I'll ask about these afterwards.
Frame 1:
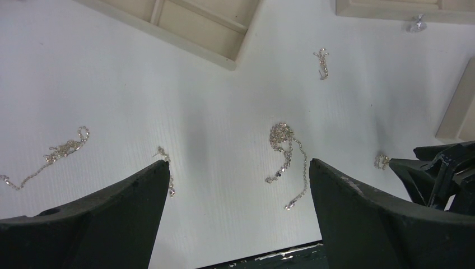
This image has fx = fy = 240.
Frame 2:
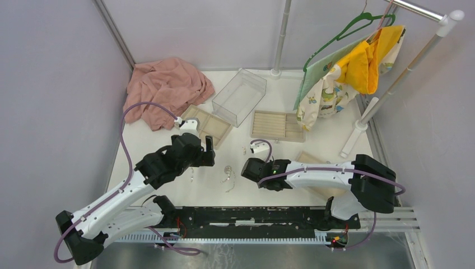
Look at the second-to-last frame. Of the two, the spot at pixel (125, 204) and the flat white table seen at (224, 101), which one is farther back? Looks like the flat white table seen at (224, 101).
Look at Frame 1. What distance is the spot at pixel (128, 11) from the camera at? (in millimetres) Around 274 mm.
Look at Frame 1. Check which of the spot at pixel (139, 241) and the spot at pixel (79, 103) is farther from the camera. The spot at pixel (79, 103).
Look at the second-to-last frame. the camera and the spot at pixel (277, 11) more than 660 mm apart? No.
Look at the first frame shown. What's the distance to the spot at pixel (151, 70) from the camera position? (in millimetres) 285 mm from the camera.
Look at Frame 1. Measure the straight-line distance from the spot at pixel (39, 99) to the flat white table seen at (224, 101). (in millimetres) approx 206 mm
